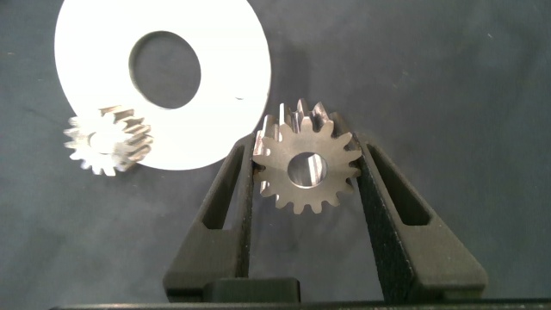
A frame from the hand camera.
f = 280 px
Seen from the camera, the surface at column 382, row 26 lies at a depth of 18.2 centimeters.
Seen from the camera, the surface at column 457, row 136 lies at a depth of 20.3 centimeters.
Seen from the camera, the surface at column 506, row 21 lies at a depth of 18.1 centimeters.
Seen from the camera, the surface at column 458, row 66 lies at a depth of 18.9 centimeters.
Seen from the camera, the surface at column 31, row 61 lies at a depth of 18.7 centimeters.
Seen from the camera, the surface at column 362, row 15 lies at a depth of 18.0 centimeters.
